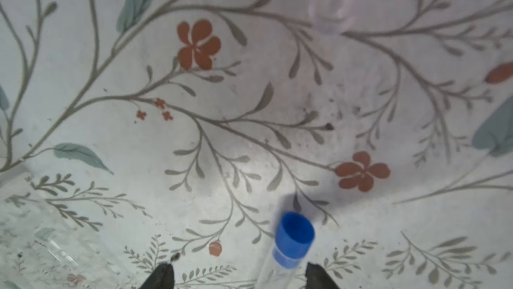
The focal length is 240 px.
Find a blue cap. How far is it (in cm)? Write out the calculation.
Location: (295, 236)
Edge pixels: (276, 233), (309, 247)
Size in pixels = √((309 - 276)² + (247 - 233)²) = 36 px
True size ≈ 1.5 cm
Depth = focal length · true size / size in pixels = 240 · 1.5 / 36 = 10.0 cm
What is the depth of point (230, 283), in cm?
13.7
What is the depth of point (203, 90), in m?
0.086
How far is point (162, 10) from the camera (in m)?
0.075
